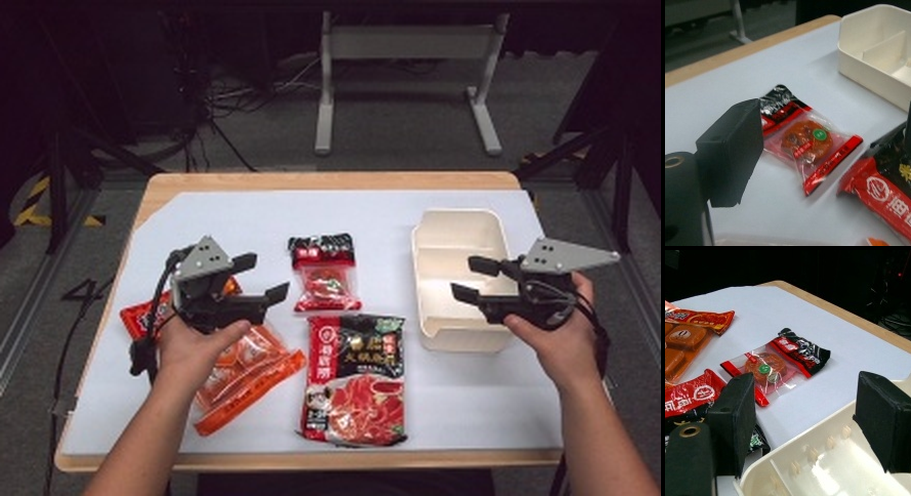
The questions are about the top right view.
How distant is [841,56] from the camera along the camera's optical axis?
36.2 centimetres

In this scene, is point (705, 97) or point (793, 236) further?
point (705, 97)

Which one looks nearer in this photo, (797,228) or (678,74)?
(797,228)

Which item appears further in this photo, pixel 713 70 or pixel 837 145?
pixel 713 70

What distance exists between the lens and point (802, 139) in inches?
10.60

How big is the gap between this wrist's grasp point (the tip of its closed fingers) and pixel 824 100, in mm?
250

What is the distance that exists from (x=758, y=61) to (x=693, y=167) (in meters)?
0.392

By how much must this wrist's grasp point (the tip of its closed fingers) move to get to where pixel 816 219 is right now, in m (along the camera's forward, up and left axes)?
(0.117, -0.102, -0.008)

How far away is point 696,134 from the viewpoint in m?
0.311

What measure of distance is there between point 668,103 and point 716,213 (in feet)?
0.665

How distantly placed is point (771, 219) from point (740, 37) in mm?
1871

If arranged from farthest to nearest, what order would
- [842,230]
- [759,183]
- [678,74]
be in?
[678,74], [759,183], [842,230]

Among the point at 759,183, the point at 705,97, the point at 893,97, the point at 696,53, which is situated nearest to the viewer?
the point at 759,183

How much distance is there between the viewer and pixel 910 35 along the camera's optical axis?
1.237ft

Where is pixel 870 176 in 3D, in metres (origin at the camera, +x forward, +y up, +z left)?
(0.227, -0.058, -0.088)

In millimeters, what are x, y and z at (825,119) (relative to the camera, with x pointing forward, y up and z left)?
(315, 5, -54)

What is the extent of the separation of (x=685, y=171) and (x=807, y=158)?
19.3 centimetres

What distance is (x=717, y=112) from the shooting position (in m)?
0.341

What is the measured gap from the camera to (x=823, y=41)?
0.497m

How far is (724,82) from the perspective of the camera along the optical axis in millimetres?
391

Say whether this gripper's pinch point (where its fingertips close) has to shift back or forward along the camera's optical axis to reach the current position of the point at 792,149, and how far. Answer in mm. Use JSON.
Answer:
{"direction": "forward", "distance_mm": 152}

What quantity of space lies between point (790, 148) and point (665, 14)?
5.471ft

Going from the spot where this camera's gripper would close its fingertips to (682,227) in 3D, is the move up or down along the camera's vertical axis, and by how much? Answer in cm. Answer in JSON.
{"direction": "down", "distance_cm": 2.7}

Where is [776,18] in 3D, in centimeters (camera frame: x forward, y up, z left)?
(227.2, 104.7, 11.1)

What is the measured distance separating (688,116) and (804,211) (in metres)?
0.215

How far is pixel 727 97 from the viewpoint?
362 millimetres

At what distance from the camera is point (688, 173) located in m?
0.067
